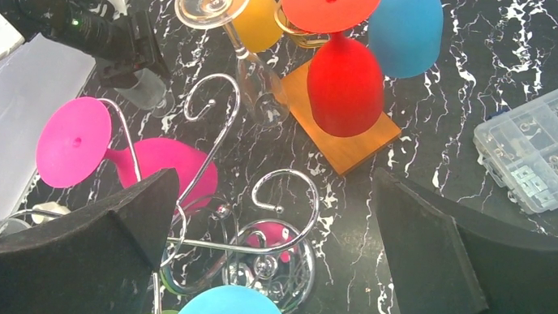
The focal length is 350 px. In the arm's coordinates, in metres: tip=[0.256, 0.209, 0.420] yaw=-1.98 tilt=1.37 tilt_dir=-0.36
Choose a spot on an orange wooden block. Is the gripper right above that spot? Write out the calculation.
Orange wooden block: at (345, 151)
Going straight down, the gripper lands at: (354, 273)
Error right in the picture ≈ 0.009 m, ignoring height (the point only appears left of the landing spot because of the viewpoint)
Error up in the picture ≈ 0.177 m
Picture right, in the arm's axes = (cos(yaw), sin(yaw)) = (cos(-1.98), sin(-1.98)) = (-0.398, -0.917)
Picture up, in the arm's axes = (-sin(yaw), cos(yaw)) = (0.917, -0.398)
Move = error right · picture right + error up · picture up = 0.009 · (-0.398, -0.917) + 0.177 · (0.917, -0.398) = (0.159, -0.079) m
Target = tip + move = (0.256, 0.209) + (0.159, -0.079) = (0.415, 0.130) m
Length of the move = √(0.159² + (-0.079)²) = 0.178 m
Lined up (within 0.02 m)? 0.178 ≥ 0.02, so no
